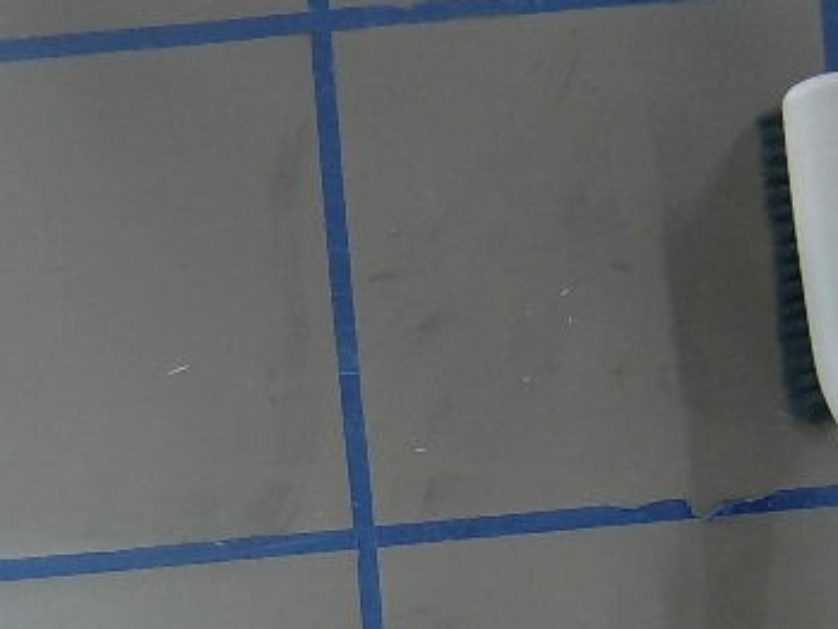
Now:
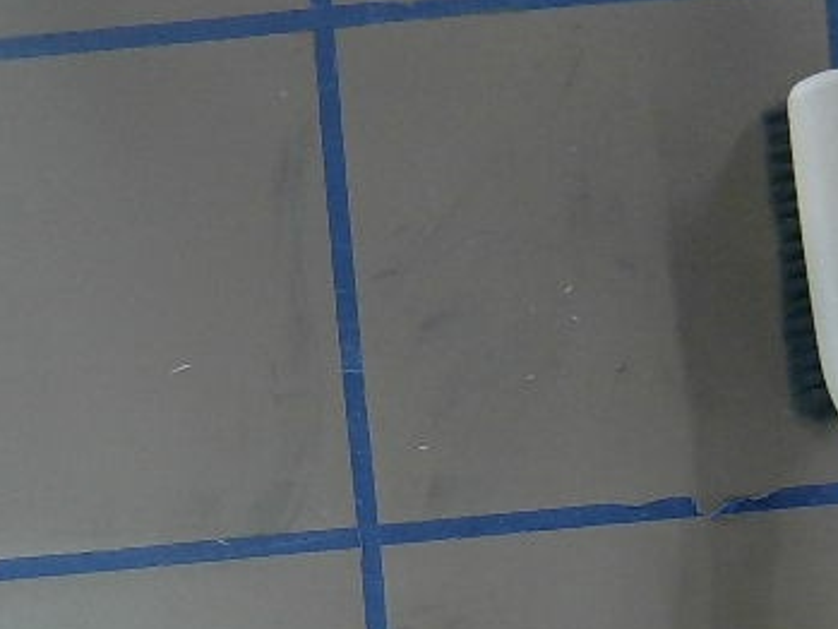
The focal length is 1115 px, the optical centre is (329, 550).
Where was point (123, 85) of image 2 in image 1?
[121, 87]
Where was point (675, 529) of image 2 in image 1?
[671, 531]
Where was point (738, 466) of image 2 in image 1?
[733, 469]
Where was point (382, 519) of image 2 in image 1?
[379, 521]
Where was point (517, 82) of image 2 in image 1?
[513, 86]
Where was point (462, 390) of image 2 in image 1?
[458, 392]
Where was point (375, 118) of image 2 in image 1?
[372, 121]
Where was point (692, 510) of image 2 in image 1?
[688, 512]
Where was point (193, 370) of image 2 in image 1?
[190, 372]
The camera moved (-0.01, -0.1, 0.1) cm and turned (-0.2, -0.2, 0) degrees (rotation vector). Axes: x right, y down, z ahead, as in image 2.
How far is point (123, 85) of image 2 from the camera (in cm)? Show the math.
In image 1: (121, 87)
Lens distortion: small
Corrected for the turn = (121, 87) rotated by (0.2, 0.2, 0) degrees = (125, 83)
Shift in x = 125 - 123 = 2 px, too small to triangulate
Estimated depth ≈ 50.7 cm
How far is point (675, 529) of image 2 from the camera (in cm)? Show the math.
In image 1: (671, 531)
Lens distortion: small
Corrected for the turn = (671, 531) rotated by (0.2, 0.2, 0) degrees = (675, 527)
Shift in y = 527 - 529 = -2 px, too small to triangulate
Estimated depth ≈ 51.7 cm
